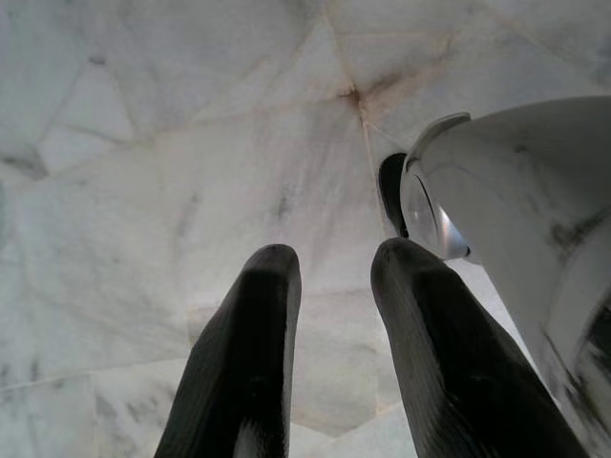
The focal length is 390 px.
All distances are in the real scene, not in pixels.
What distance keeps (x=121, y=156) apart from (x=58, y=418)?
0.561m

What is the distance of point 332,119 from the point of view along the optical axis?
635 mm

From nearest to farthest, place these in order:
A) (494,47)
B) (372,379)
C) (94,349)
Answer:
(494,47) < (372,379) < (94,349)

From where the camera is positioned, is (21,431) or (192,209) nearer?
(192,209)

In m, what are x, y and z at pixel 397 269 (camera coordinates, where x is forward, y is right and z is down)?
(0.083, 0.019, 0.009)

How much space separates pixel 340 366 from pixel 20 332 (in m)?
0.662

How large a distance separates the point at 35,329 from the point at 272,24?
0.754 metres

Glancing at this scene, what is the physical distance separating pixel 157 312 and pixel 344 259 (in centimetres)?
36.7

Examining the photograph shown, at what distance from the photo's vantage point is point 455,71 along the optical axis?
60.4 centimetres

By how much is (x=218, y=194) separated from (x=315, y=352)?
32.7cm

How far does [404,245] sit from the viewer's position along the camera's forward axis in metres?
0.092

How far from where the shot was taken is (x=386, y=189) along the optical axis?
627mm

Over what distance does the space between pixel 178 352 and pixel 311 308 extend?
0.896 ft

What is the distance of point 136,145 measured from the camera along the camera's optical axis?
689mm

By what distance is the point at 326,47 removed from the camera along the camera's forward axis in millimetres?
626

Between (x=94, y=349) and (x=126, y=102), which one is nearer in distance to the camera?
(x=126, y=102)

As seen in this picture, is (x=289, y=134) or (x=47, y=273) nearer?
(x=289, y=134)

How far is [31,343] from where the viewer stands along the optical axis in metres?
0.791

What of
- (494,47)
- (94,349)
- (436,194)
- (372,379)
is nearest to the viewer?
(436,194)

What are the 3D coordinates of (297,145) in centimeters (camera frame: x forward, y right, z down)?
(64.7, -2.0, -13.8)

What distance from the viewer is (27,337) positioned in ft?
2.599

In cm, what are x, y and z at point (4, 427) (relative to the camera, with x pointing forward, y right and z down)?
(81.9, -64.7, 42.4)

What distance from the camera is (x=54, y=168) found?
0.729 metres
